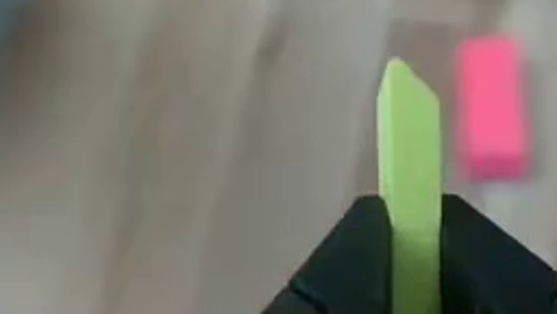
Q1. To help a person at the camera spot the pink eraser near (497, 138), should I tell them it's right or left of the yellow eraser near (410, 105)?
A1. right

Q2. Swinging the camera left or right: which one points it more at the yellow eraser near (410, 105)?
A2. right

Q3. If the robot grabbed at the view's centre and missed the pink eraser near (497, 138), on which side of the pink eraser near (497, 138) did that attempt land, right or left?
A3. left

